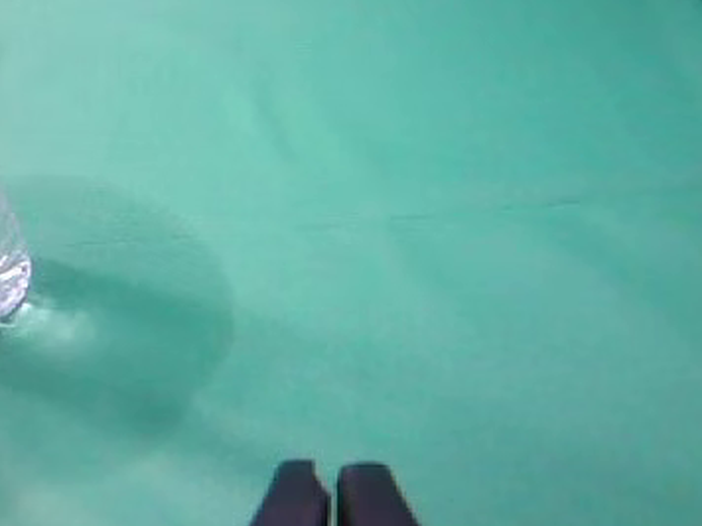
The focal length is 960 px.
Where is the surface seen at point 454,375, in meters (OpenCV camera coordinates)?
(0.032, 0.035, 0.304)

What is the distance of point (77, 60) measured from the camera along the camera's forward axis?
51.7 cm

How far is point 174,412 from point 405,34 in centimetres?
26.0

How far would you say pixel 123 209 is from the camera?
399mm

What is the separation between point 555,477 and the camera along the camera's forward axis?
0.887 ft

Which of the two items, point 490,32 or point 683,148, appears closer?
point 683,148

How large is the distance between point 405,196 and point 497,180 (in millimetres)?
37

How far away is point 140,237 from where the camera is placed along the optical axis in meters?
0.383

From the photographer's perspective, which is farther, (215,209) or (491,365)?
(215,209)

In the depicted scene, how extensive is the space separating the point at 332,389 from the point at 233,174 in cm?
13.7

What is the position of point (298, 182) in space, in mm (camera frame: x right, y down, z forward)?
(-22, -34, 399)

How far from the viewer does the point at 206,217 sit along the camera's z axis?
38.8 cm

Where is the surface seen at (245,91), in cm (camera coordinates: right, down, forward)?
(-5.1, -8.3, 46.6)

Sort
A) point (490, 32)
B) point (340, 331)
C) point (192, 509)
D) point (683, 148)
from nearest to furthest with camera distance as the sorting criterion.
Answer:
point (192, 509) → point (340, 331) → point (683, 148) → point (490, 32)

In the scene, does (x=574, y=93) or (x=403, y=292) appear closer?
(x=403, y=292)

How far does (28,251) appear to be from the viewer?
385 millimetres

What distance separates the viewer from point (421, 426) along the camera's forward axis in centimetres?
29.1

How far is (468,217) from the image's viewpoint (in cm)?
36.7

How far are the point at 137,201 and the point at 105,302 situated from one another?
64 mm

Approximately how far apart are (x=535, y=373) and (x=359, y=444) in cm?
5.9

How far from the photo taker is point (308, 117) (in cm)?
44.1

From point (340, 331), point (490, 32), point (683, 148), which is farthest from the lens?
point (490, 32)

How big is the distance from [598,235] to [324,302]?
10.1 centimetres
